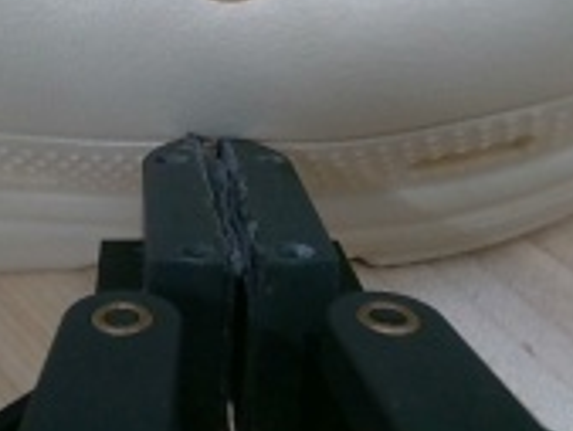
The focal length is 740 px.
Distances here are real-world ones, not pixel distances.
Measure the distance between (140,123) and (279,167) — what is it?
2.0cm

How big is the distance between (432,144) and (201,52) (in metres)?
0.035

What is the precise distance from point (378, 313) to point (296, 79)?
0.110ft

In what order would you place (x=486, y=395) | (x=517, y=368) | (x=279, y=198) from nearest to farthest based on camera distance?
(x=486, y=395) < (x=279, y=198) < (x=517, y=368)

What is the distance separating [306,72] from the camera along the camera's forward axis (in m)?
0.094

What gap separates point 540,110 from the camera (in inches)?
4.96

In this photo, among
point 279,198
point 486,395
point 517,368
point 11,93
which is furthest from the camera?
point 517,368

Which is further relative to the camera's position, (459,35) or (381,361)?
(459,35)

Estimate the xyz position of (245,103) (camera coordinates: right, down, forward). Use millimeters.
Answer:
(-6, -15, 97)

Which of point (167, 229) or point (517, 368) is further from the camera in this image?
point (517, 368)

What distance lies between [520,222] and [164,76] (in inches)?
3.02

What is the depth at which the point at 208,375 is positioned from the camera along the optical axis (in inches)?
3.15

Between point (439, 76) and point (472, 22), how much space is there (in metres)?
0.022

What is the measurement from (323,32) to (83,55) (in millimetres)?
30

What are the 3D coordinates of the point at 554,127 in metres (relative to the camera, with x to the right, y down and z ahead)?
(0.043, -0.015, 0.130)

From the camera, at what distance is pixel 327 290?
0.257 ft

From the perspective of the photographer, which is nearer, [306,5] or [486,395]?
[486,395]

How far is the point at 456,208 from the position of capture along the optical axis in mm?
118

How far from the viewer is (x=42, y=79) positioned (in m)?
0.104

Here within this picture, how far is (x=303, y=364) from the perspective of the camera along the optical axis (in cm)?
8.0

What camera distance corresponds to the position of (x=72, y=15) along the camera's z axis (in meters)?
0.087

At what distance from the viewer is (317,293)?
3.08 inches

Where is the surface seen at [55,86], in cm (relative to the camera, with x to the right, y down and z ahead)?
(-3.3, -1.8, 10.0)
